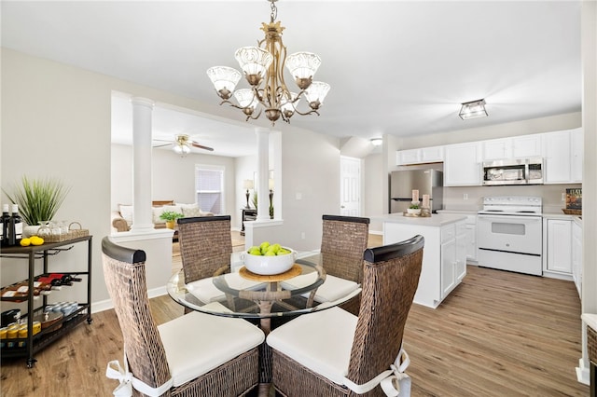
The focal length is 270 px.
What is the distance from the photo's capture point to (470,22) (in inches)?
76.5

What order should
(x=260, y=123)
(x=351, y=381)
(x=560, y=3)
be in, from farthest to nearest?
(x=260, y=123) → (x=560, y=3) → (x=351, y=381)

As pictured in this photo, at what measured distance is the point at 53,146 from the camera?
2496 millimetres

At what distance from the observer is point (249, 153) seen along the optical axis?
818cm

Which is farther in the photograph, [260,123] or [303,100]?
[260,123]

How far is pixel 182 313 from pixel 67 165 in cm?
179

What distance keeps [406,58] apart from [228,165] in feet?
23.5

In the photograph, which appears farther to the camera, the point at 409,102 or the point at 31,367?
the point at 409,102

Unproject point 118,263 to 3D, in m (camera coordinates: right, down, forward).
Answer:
(-0.65, 0.23, 0.98)

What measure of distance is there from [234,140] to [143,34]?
4256 millimetres

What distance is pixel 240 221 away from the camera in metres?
8.81

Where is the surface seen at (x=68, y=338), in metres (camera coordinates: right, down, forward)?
(-1.89, 1.15, 2.23)

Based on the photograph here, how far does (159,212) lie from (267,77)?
17.9ft

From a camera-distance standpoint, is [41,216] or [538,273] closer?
[41,216]

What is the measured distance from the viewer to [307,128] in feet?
16.2

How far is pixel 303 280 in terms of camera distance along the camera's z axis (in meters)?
1.62

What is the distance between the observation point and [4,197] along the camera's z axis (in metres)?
2.25

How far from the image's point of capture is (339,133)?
5371 millimetres

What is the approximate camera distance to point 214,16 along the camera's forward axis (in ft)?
6.12

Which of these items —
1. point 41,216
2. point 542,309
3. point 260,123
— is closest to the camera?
point 41,216

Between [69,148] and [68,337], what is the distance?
1683mm

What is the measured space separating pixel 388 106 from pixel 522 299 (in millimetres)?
2830

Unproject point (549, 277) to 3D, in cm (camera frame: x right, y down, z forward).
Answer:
(355, 111, 384)
